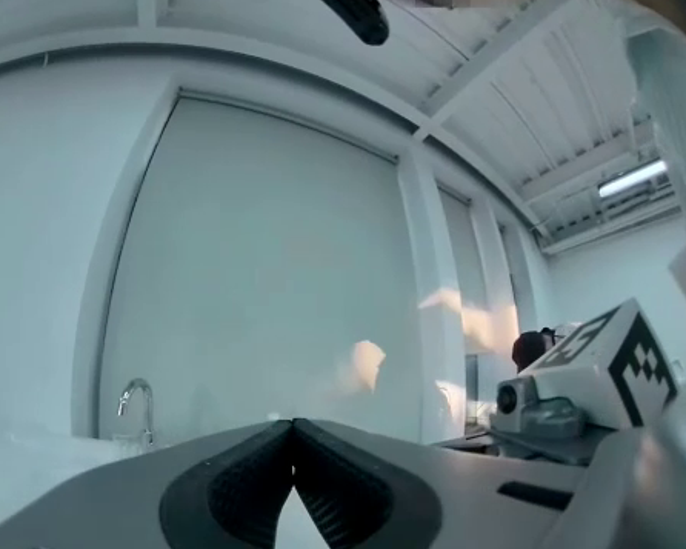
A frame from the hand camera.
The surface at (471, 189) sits 2267 mm from the camera.
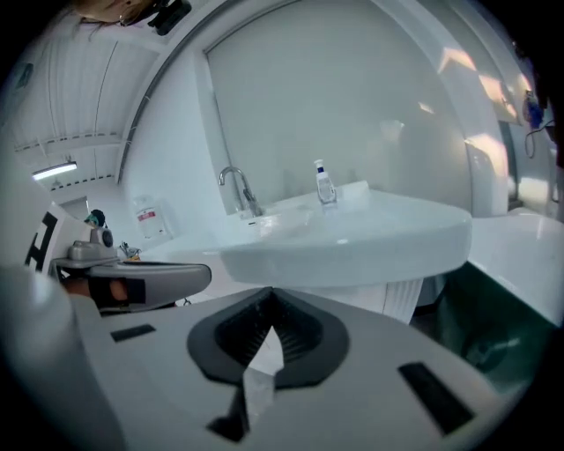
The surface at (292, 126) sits 661 mm from the camera.
